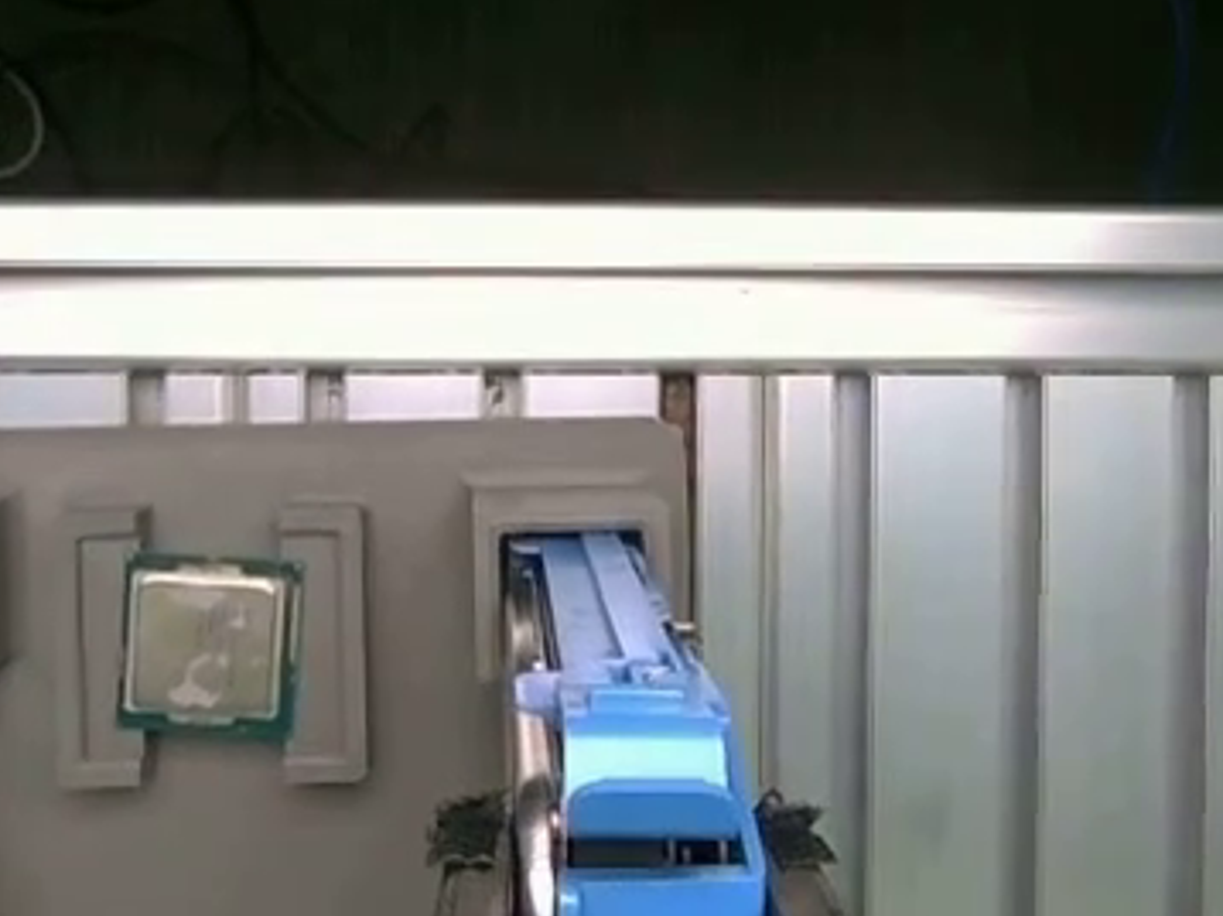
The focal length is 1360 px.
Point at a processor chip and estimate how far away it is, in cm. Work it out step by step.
Position in the image: (210, 627)
Endpoints: (204, 733), (214, 559)
Size in pixels = sqrt((214 - 204)^2 + (733 - 559)^2) = 174 px
Real size ≈ 3.7 cm
Distance from the camera = focal length * real size / size in pixels = 1360 * 3.7 / 174 = 28.9 cm
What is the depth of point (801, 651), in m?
0.31
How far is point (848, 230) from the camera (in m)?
0.30
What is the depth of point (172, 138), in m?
1.10
